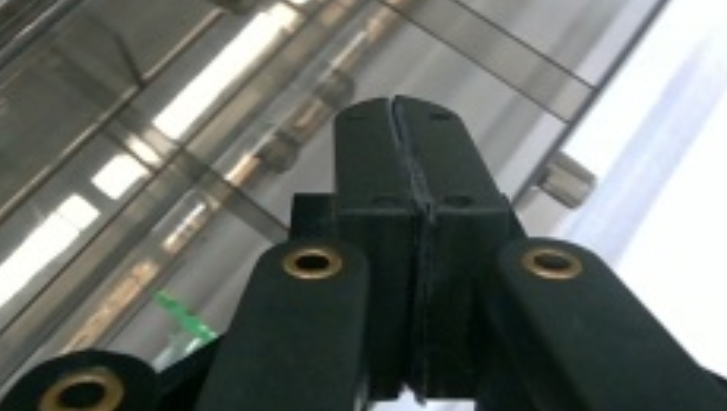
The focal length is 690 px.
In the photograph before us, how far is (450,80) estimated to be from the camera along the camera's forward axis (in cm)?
22.3

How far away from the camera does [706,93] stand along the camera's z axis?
22.1cm

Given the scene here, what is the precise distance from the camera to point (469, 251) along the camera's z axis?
8.7cm

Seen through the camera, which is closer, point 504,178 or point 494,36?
point 504,178

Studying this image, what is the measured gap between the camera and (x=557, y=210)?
0.20m

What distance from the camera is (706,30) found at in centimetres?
23.1

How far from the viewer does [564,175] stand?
0.688 feet

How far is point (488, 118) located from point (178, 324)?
0.11m

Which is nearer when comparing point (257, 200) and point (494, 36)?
point (257, 200)

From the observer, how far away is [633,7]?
0.771 feet

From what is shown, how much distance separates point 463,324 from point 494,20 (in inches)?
6.57

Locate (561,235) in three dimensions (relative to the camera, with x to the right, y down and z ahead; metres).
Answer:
(0.057, 0.009, 0.202)

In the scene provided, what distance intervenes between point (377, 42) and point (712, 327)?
129 mm

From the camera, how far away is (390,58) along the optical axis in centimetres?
22.5

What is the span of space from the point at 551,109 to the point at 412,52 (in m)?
0.05

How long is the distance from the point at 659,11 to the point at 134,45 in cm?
18.2

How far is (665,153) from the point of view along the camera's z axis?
213mm

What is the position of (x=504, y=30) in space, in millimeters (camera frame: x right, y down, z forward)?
(47, -59, 231)

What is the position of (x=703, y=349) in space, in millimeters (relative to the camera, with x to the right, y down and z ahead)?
(92, 39, 189)

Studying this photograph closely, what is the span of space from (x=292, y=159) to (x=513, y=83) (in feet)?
0.25
